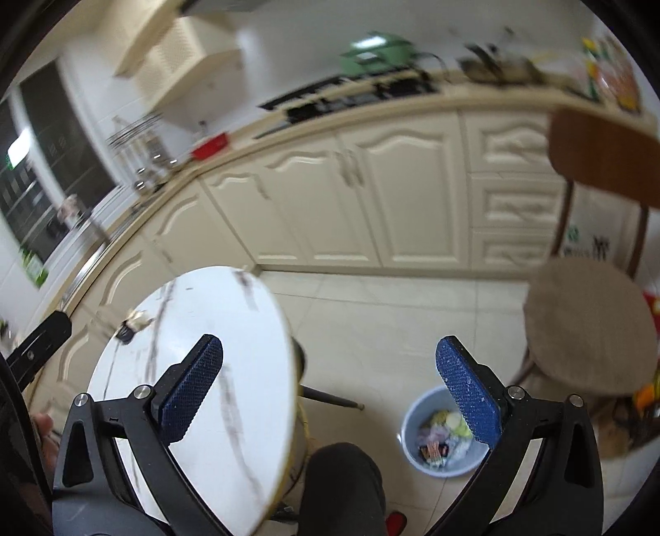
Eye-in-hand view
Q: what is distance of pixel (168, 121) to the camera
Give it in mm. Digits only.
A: 1413
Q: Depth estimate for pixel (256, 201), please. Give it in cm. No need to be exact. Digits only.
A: 117
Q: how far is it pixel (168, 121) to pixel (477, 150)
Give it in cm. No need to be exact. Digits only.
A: 198
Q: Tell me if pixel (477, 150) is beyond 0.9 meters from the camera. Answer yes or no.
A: no
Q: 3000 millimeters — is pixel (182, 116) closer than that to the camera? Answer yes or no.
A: yes
